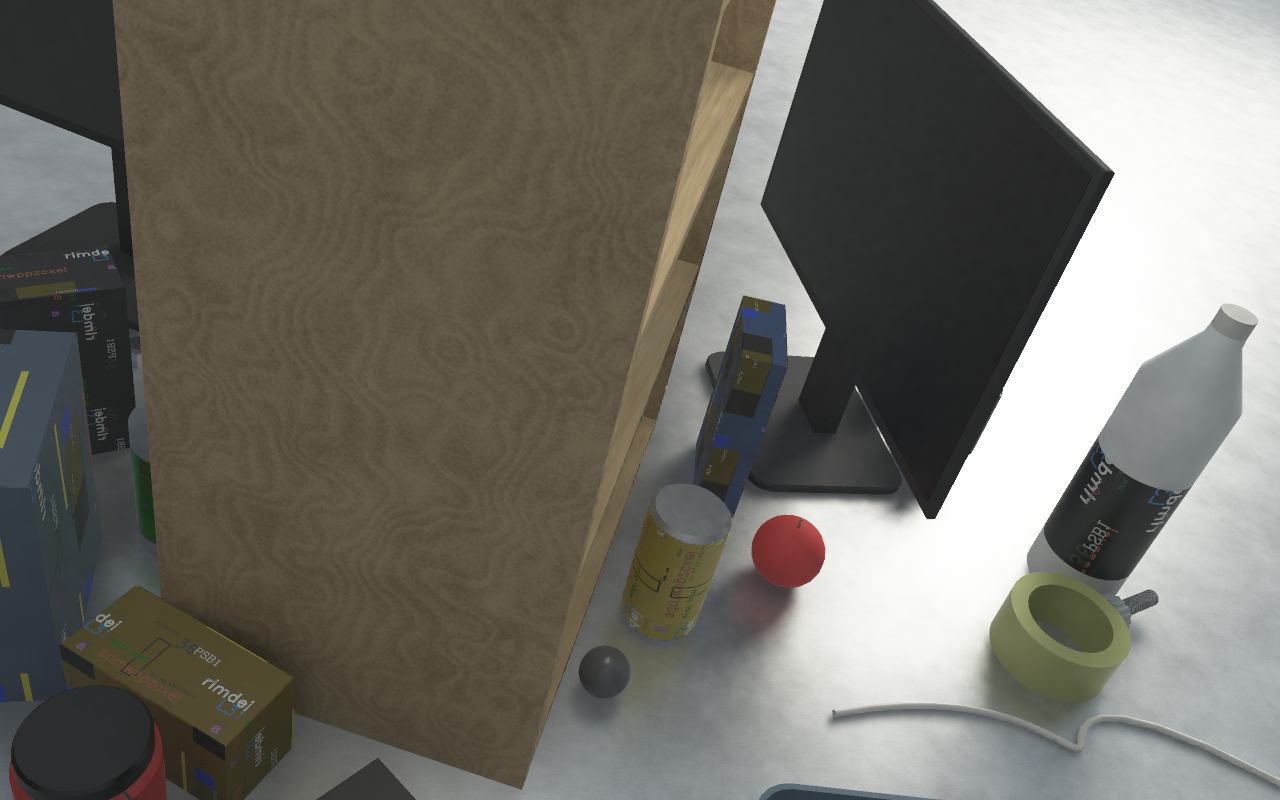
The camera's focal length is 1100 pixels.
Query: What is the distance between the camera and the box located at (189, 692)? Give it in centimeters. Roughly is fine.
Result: Depth: 69 cm.
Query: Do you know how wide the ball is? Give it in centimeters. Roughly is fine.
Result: Looks like 4 cm.
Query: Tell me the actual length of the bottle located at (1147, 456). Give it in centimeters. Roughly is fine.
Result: Around 29 cm, longest side.
